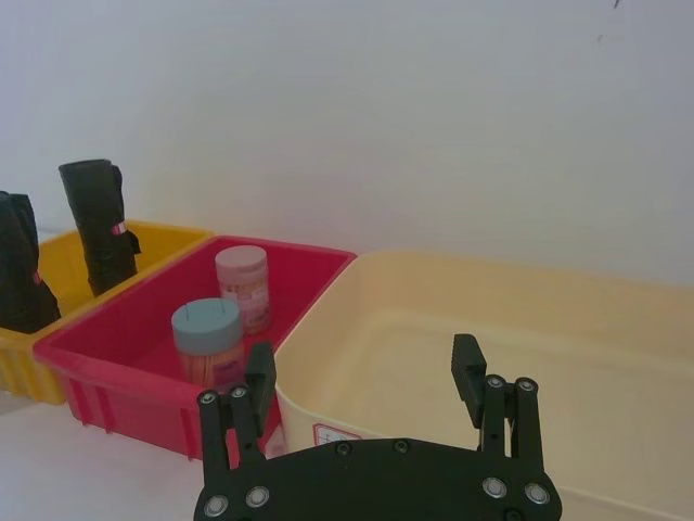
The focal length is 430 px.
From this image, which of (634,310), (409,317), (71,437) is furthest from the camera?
(409,317)

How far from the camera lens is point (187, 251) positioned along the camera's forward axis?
45.6cm

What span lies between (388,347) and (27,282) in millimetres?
319

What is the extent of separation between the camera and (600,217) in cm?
40.3

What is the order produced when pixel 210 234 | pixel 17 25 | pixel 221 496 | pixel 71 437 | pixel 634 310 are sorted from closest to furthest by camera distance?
pixel 221 496
pixel 71 437
pixel 634 310
pixel 210 234
pixel 17 25

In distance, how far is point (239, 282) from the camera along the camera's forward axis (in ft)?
1.313

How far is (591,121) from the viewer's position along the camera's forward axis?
36.3 cm

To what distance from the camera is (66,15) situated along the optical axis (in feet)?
1.696

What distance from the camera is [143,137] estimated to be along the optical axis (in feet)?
1.859

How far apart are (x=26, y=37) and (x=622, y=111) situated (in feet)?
2.314

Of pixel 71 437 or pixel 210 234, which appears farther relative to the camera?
pixel 210 234

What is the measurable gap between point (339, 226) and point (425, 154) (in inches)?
5.39

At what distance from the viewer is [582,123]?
0.366 m

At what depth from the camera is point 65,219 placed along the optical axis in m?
0.704

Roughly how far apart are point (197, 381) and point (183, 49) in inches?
14.49

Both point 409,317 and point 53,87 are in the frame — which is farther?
point 53,87

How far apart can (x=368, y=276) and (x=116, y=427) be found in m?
0.254

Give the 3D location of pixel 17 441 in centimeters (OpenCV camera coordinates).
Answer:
(-24.5, 13.5, 31.8)

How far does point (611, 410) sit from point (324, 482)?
12.56 inches

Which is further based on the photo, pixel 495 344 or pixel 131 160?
pixel 131 160

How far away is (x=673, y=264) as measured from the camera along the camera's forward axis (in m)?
0.396

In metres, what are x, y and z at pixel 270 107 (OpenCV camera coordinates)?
(-0.082, -0.170, 0.474)

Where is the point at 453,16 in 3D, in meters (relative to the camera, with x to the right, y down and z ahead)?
(0.093, -0.206, 0.358)
